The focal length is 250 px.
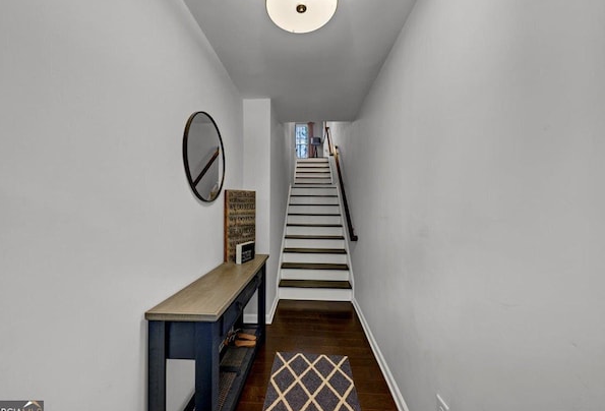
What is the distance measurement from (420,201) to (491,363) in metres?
0.73

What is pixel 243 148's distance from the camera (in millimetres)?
2663

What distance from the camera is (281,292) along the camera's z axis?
10.5 feet

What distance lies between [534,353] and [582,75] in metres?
0.67

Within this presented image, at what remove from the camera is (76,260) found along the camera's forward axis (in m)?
0.74

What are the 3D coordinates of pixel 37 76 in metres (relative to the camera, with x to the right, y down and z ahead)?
(-0.69, -0.33, 0.64)

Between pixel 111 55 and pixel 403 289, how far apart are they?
1.80 metres

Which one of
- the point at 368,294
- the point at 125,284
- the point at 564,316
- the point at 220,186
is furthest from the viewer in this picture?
the point at 368,294

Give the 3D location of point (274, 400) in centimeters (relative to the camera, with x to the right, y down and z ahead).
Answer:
(-19, 128, 165)

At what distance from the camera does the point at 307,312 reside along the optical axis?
285 centimetres

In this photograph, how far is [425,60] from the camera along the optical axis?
122 centimetres

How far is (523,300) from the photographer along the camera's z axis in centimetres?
67

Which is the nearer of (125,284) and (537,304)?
(537,304)

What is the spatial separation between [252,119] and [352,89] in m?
1.08

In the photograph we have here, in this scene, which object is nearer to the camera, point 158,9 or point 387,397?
point 158,9

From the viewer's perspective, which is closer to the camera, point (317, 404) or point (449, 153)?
point (449, 153)

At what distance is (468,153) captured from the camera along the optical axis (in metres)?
0.90

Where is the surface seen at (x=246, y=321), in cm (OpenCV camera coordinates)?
(-58, 121, 260)

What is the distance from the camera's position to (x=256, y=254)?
100 inches

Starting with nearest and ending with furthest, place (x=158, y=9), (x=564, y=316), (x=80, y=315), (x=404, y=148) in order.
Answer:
1. (x=564, y=316)
2. (x=80, y=315)
3. (x=158, y=9)
4. (x=404, y=148)

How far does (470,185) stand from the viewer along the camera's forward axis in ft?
2.91

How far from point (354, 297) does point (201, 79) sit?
9.16ft

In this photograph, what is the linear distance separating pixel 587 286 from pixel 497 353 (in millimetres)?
371
